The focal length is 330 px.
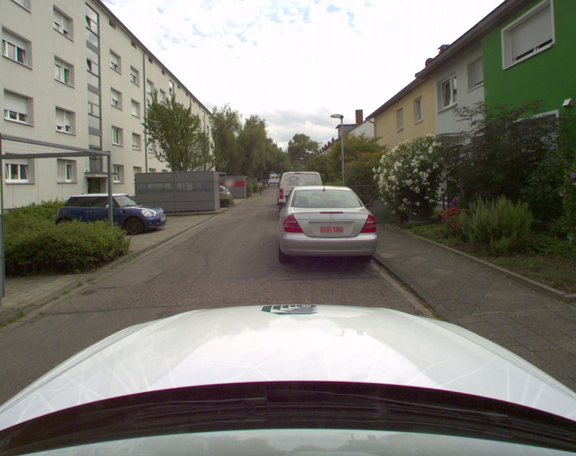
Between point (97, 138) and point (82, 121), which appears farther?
point (97, 138)

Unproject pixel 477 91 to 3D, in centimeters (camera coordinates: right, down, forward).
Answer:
(659, -471, 1116)

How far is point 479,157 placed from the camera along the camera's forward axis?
770cm

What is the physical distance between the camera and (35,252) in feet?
20.8

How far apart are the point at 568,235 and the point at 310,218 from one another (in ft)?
12.2

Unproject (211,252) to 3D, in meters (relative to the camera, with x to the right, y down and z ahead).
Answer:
(-1.74, 0.50, 7.66)

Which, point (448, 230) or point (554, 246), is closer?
point (554, 246)

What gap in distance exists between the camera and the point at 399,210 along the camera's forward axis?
408 inches

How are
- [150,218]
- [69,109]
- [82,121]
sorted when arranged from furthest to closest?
1. [82,121]
2. [69,109]
3. [150,218]

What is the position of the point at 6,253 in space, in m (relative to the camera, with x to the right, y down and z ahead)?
(-3.88, 0.32, 4.66)

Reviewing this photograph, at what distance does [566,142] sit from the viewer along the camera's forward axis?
282 inches

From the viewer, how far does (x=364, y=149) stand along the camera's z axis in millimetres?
18142

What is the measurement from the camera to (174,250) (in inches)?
319

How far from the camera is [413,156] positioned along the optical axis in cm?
931

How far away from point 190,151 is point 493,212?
20690 millimetres

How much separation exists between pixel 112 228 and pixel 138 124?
2422cm

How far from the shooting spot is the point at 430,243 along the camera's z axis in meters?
7.32

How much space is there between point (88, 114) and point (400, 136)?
19.4 meters

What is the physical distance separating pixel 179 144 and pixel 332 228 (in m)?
20.4

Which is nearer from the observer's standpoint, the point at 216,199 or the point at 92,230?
the point at 92,230

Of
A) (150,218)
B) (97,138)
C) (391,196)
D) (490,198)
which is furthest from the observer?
(97,138)

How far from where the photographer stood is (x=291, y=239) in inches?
221

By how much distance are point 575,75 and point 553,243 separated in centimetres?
397
